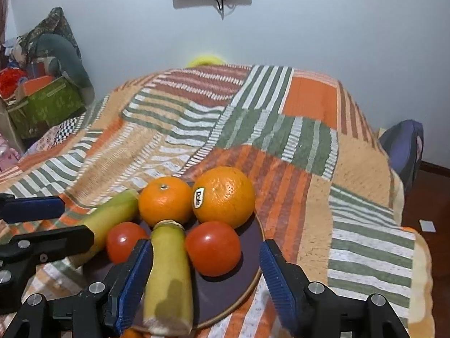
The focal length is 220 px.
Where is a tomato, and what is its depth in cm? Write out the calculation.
Location: (213, 249)
Edge pixels: (205, 222), (223, 275)
Size in the image = sqrt((223 - 205)**2 + (275 - 222)**2) = 56 px
Physical size ~ 4.9 cm
Distance from the camera = focal length * physical size / size in the image = 220 * 4.9 / 56 = 19.2 cm
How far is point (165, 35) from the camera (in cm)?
102.3
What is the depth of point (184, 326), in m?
0.14
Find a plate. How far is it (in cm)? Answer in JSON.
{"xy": [233, 290], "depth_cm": 17.7}
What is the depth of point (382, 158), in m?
0.31
